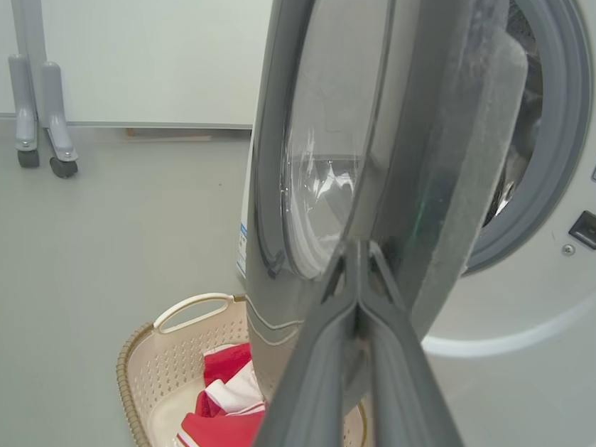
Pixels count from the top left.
Which one's further back, the point at (153, 280) or the point at (185, 15)? -> the point at (185, 15)
Which one's further back, the point at (553, 214) or the point at (228, 196)? -> the point at (228, 196)
Which one's further back, the point at (236, 188) or the point at (140, 202)? -> the point at (236, 188)
